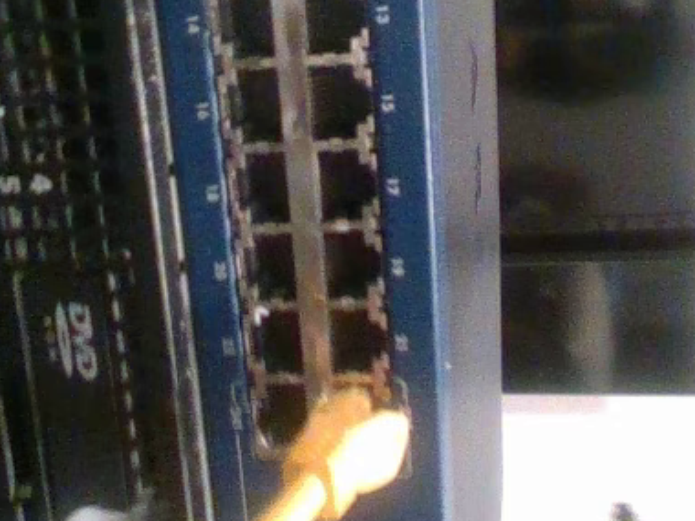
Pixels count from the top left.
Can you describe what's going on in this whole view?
A blue panel with two columns of numbered network ports runs down the middle, appearing turned on its side. A yellow-orange cable with a plug reaches the ports at the bottom, while the other visible ports look empty. To the left is a black device with a vented surface and a DVD logo, and to the right are dark areas above a bright white patch.

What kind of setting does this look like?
A close-up among electronic equipment

depth of the pale plug at (350,456)
Around 17.4 centimeters.

What's the camera's distance to the surface at (8,324)?
Around 19.3 centimeters.

The surface at (46,483) — depth?
Around 20.1 centimeters.

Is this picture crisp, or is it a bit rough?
It's rather soft and grainy, and the brightest areas are washed out.

